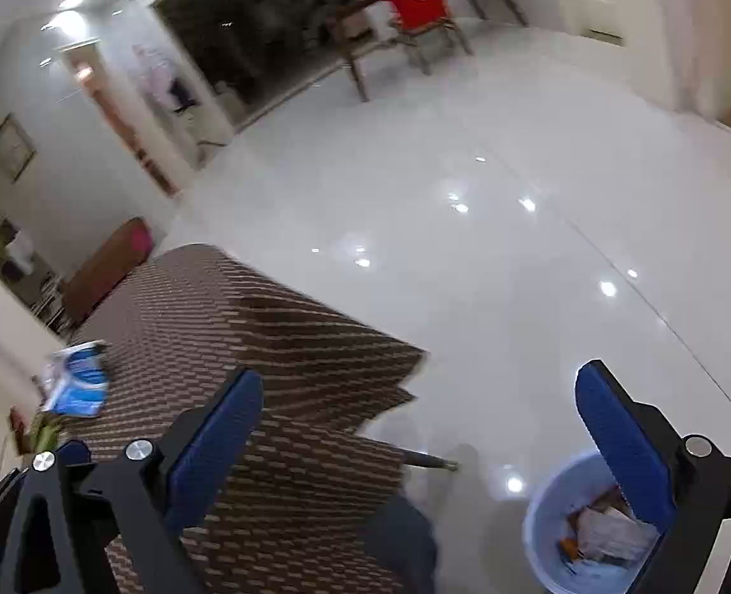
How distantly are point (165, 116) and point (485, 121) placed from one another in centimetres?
395.7

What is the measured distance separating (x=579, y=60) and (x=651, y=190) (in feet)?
4.275

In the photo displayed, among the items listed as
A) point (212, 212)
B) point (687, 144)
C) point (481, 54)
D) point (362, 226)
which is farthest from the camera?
point (212, 212)

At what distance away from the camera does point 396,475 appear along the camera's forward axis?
12.09 inches

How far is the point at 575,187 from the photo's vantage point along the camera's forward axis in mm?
1174

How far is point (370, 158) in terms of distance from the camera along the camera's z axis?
207.2cm

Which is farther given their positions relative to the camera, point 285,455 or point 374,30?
point 374,30

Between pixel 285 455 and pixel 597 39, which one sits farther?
pixel 597 39

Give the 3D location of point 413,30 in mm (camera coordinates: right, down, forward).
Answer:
(295, -1909, 2343)

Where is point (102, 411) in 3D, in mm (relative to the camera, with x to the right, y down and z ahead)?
(-273, 123, 325)

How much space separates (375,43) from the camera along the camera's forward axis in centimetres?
396.9

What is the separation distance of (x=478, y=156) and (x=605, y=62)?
107.2 centimetres

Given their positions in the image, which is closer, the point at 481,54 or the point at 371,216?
the point at 371,216

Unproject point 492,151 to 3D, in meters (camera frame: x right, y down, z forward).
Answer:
(0.542, -0.628, 1.550)

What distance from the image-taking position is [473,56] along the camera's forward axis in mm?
2461

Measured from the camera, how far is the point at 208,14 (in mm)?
3820

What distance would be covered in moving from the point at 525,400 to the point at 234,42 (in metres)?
5.311

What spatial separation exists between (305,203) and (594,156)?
1.486 m

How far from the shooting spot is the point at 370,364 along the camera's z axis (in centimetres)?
37.7

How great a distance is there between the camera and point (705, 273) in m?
0.738

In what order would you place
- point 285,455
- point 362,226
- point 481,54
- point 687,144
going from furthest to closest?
point 481,54 → point 362,226 → point 687,144 → point 285,455

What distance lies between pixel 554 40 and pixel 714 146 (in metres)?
1.695

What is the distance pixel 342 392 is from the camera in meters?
0.349
